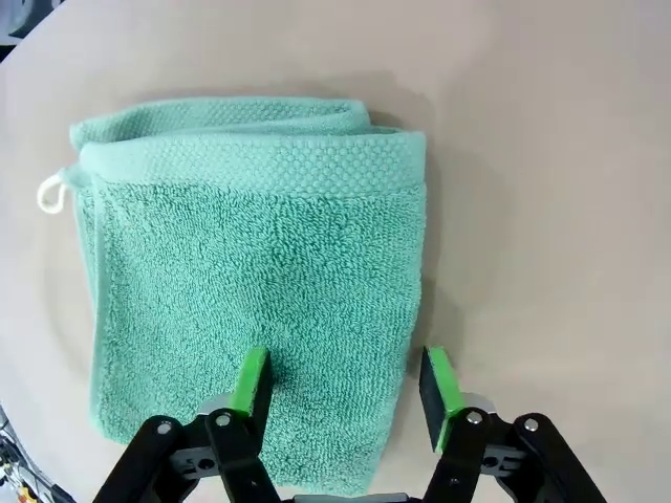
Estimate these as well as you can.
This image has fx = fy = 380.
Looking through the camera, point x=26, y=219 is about 24.1 centimetres away.
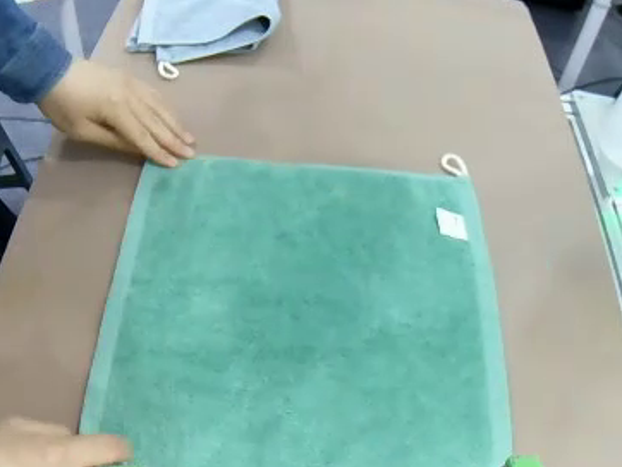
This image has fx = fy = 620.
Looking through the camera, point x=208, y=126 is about 66.9 centimetres away.
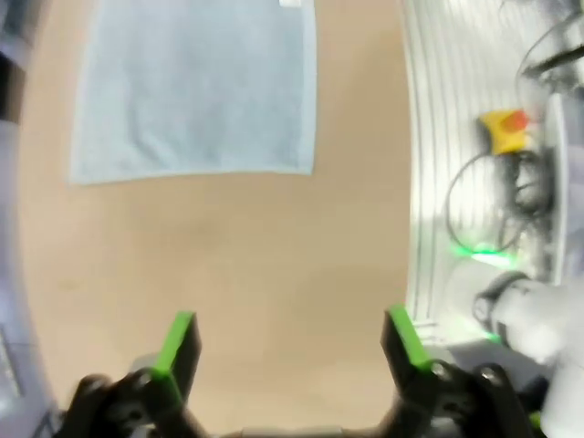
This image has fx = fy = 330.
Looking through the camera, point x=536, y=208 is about 56.5 centimetres away.
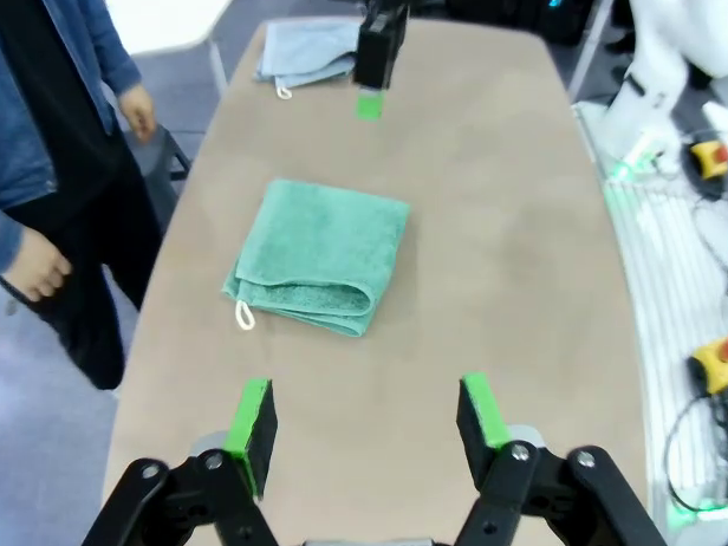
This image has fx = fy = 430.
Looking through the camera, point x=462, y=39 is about 74.6 centimetres away.
